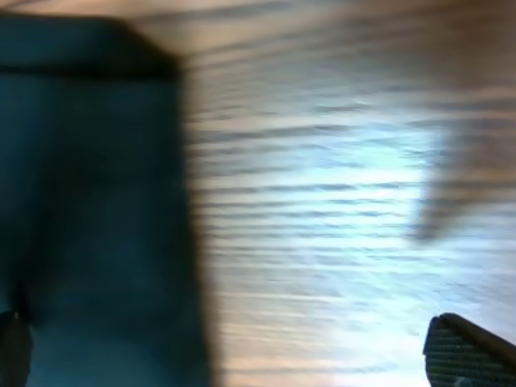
How far is the black cloth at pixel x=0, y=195 laterally from where the fingertips are?
A. left: 2.8 inches B. right: 2.8 inches
A
Vertical misalignment, gripper frame, to the black cloth: how much and which way (inches)?
up: 0.5 inches
Is the black cloth beyond where the jaws end up after a 1 inch advance along their pointing direction?
A. Yes B. No
A
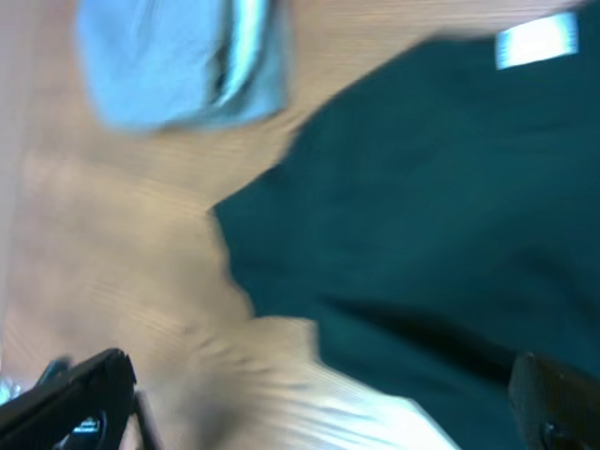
How far is the black cloth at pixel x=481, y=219 laterally from where the fingertips are?
A. right: 5.4 inches B. left: 5.4 inches
A
Vertical misalignment, gripper frame, to the grey garment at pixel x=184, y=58: how much and which way?
A. up: 2.1 inches B. down: 2.1 inches
A
Is the black cloth beyond where the jaws end up after a 6.2 inches advance along their pointing direction?
A. Yes B. No
A
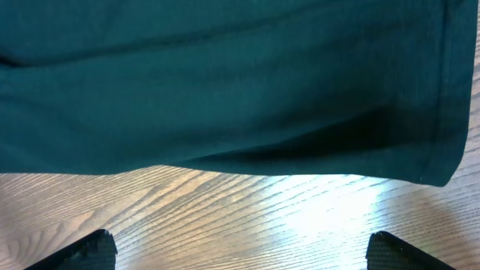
Vertical misalignment, gripper frame, to the black cloth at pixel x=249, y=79: how much and which way?
A. down: 0.8 inches B. up: 0.8 inches
B
Is the black cloth beyond where the jaws end up after a 10 inches advance along their pointing direction?
A. No B. Yes
A
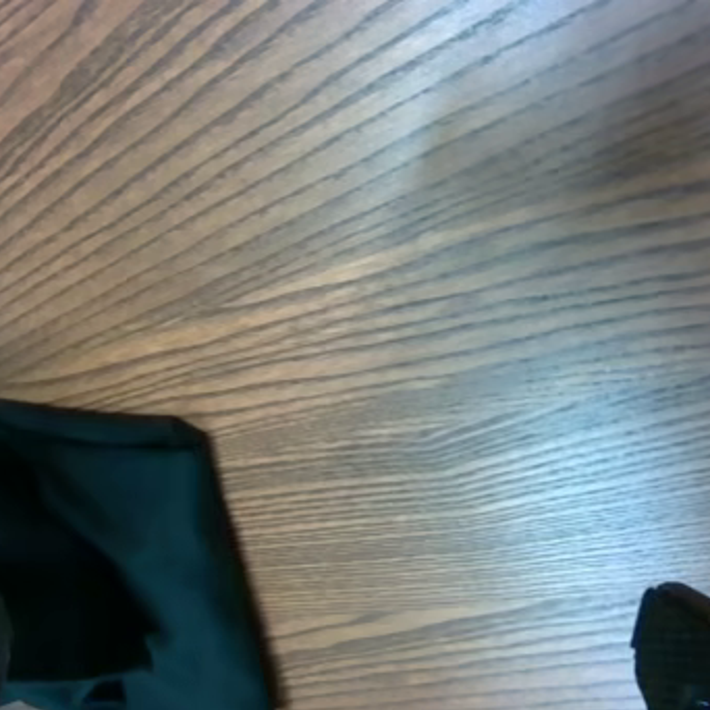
Is the black cloth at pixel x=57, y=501 beyond where the jaws end up after a 10 inches advance along their pointing direction?
A. No B. Yes
A
